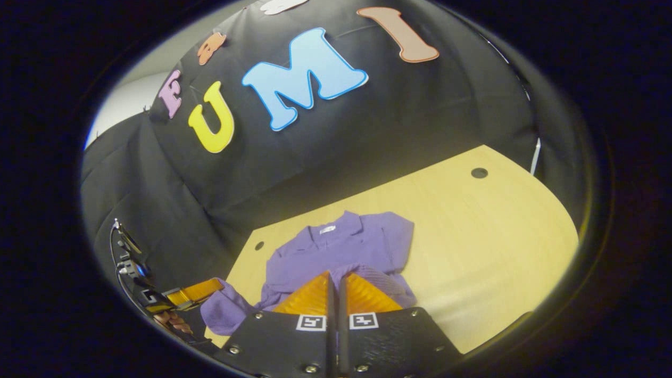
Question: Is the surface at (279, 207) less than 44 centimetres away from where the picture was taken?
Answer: no

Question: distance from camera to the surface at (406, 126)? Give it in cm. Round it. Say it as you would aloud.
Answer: forty-two centimetres

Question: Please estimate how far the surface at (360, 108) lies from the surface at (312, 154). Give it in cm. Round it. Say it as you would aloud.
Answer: twenty-two centimetres

